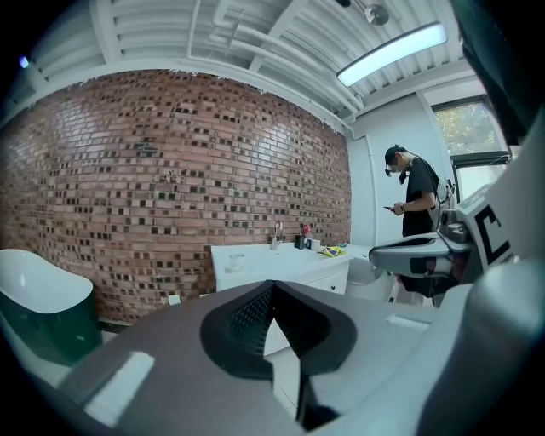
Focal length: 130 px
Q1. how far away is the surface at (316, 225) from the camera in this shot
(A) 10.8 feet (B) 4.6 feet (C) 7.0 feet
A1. B

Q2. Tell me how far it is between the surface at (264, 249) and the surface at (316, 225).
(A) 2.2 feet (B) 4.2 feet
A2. A

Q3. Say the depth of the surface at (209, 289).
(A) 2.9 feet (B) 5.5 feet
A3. A

